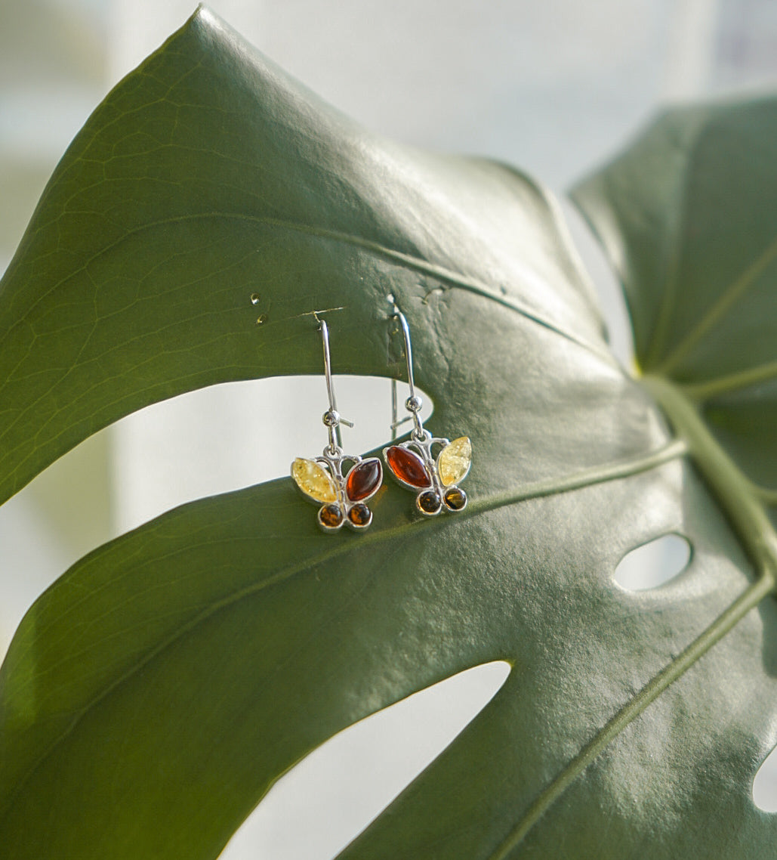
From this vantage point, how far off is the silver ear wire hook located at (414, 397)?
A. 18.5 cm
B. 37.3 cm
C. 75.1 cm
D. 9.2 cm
A.
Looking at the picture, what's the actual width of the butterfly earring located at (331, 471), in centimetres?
1.3 cm
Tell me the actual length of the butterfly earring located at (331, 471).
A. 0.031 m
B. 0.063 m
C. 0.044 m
A.
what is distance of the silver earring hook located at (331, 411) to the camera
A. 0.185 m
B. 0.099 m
A.
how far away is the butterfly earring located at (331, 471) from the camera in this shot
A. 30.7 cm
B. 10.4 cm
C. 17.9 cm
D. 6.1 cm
C.
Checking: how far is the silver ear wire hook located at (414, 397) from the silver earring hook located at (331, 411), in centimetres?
1.3 cm
